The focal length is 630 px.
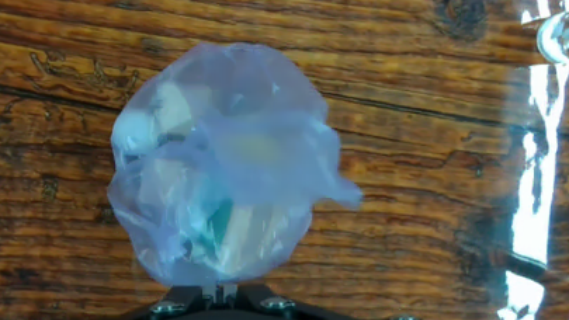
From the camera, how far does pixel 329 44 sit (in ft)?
2.653

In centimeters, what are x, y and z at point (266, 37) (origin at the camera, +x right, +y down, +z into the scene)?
(-2.3, -15.5, 79.4)

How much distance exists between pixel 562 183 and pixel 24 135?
696 millimetres

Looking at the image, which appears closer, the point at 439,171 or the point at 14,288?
the point at 14,288

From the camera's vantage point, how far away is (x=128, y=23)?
0.761 metres

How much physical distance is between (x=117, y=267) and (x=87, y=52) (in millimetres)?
269

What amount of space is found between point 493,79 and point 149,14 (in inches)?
17.75

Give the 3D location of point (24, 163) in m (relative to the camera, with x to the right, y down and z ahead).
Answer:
(-0.317, 0.005, 0.751)

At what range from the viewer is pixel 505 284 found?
875 millimetres

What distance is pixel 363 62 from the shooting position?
81.8cm

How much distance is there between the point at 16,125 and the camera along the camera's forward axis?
0.746 m

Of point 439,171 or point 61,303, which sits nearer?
point 61,303

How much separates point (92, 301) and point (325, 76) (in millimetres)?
406

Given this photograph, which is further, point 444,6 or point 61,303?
point 444,6

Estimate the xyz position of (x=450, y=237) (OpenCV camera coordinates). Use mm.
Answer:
(214, 101, 856)

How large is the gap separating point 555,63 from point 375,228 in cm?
32.1

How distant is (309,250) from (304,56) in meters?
0.247

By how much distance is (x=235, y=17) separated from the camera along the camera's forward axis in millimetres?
785

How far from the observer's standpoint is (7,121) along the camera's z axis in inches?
29.29

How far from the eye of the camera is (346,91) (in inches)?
32.16

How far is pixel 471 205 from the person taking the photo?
0.858 metres
